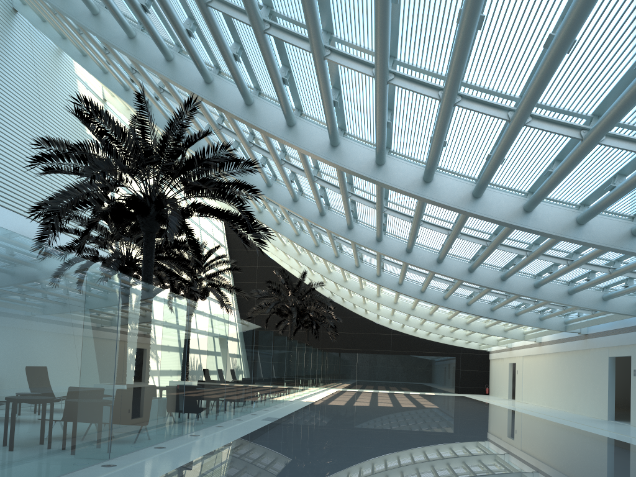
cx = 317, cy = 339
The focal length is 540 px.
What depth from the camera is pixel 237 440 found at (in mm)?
10511

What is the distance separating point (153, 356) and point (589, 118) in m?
7.27

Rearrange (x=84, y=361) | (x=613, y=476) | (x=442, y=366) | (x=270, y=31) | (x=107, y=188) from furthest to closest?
(x=442, y=366), (x=107, y=188), (x=613, y=476), (x=270, y=31), (x=84, y=361)

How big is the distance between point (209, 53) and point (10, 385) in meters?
7.73

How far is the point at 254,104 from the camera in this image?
34.8ft

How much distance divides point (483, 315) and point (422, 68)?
15642 mm

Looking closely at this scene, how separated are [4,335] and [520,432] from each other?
490 inches

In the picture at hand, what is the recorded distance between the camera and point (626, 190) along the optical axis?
798cm

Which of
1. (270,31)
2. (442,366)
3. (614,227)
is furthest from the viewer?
(442,366)

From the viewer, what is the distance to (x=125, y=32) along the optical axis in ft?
35.5

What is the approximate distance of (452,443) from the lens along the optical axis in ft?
37.2

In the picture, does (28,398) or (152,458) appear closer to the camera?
(28,398)

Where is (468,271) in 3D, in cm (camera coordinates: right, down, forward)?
(444, -199, 1596)

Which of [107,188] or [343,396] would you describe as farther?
[343,396]

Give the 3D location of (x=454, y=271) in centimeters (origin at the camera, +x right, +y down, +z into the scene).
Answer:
(405, -200, 1602)

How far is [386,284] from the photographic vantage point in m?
22.3

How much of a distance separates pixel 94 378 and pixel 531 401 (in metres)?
26.1

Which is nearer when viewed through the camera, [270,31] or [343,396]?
[270,31]

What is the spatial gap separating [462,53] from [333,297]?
114ft

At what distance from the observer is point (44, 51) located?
1965 centimetres

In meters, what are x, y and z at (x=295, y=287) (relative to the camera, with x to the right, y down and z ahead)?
(-1.19, -2.78, 29.34)

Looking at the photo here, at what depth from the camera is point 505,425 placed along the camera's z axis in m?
16.2

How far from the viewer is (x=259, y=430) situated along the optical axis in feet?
40.4
